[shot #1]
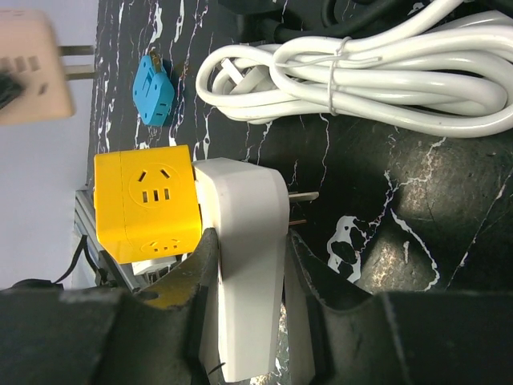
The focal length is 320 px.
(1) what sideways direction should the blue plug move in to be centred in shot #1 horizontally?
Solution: right
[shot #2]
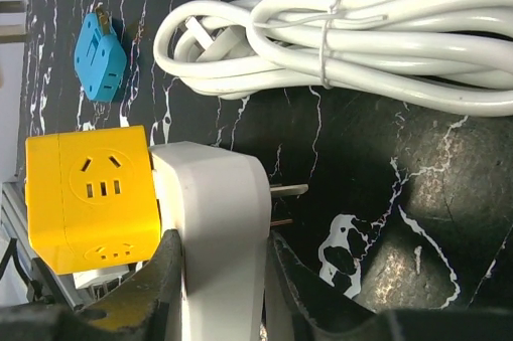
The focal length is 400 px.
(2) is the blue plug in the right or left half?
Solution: left
